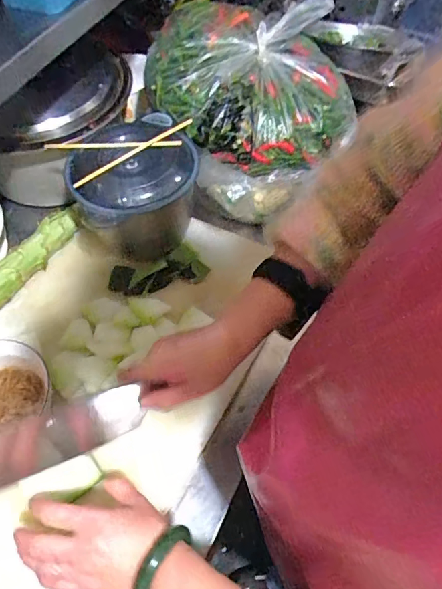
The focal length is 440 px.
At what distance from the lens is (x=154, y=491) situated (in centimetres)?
51.6

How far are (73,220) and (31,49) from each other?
0.259 meters

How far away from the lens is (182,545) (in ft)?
1.222

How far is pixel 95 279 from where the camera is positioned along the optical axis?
69.5 cm

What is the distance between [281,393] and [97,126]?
0.527m

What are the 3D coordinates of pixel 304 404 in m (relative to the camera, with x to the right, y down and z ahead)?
(0.062, 0.083, 0.328)

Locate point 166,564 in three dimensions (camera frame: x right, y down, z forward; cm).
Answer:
(-4.7, 22.9, 35.3)

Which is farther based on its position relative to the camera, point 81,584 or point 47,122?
point 47,122

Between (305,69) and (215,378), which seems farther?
(305,69)

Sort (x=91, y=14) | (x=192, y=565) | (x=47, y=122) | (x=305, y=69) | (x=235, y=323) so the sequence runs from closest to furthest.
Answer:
(x=192, y=565) < (x=235, y=323) < (x=91, y=14) < (x=47, y=122) < (x=305, y=69)

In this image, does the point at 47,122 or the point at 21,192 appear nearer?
the point at 47,122

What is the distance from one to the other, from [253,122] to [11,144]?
0.358 meters

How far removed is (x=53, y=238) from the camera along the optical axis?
2.220ft

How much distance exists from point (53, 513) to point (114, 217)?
0.360 m

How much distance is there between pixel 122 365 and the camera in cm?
55.6

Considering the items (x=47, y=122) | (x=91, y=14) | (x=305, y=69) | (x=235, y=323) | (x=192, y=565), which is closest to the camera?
(x=192, y=565)

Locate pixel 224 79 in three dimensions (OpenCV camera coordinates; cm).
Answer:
(0.2, -31.4, 66.2)

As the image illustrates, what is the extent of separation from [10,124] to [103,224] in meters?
0.204

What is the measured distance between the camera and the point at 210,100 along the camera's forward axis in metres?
0.662

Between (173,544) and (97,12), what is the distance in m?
0.636

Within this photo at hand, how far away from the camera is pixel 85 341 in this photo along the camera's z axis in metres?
0.585

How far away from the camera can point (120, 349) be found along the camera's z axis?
585 millimetres

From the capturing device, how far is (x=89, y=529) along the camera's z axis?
37.0 centimetres
